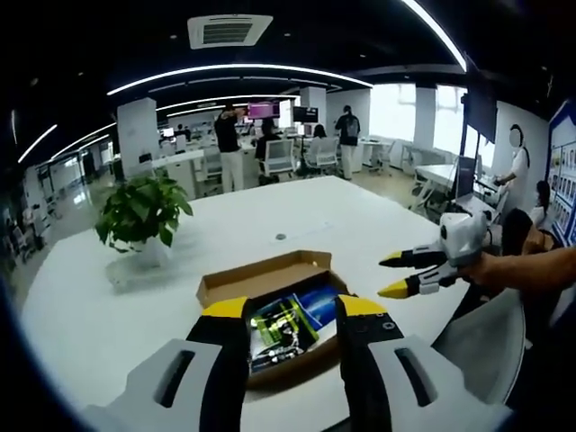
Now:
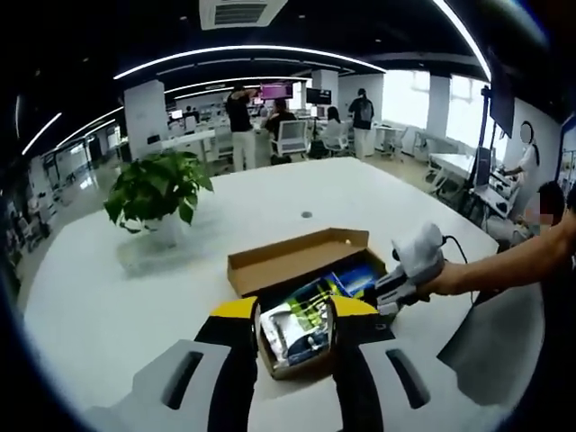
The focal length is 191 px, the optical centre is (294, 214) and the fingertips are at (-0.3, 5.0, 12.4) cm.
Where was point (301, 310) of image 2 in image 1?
[264, 326]
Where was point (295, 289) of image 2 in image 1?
[259, 307]
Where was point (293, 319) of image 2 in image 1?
[258, 334]
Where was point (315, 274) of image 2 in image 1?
[279, 294]
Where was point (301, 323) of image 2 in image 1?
[263, 338]
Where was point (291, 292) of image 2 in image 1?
[255, 310]
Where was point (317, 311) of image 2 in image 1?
[278, 328]
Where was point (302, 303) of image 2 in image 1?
[267, 320]
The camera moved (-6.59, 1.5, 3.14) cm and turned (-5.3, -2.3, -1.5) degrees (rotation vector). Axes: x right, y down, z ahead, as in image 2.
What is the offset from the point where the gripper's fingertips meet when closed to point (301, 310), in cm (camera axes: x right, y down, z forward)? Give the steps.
Same point in image 1: (264, 326)
Lens distortion: too large to triangulate
Depth by eye ≈ 31.9 cm
Right of the camera ≈ 1.1 cm
Down from the camera ≈ 17.5 cm
Offset = (right, down, depth) - fingertips = (1.1, 17.5, 31.9) - (-0.3, 5.0, 12.4) = (1.4, 12.5, 19.5) cm
Is that point where the fingertips would close? no
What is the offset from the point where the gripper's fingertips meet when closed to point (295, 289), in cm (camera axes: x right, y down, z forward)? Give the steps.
Same point in image 1: (259, 307)
Lens distortion: too large to triangulate
Depth by eye ≈ 35.4 cm
Right of the camera ≈ 0.1 cm
Down from the camera ≈ 14.6 cm
Offset = (right, down, depth) - fingertips = (0.1, 14.6, 35.4) - (-0.3, 5.0, 12.4) = (0.4, 9.6, 23.0) cm
Is that point where the fingertips would close? no
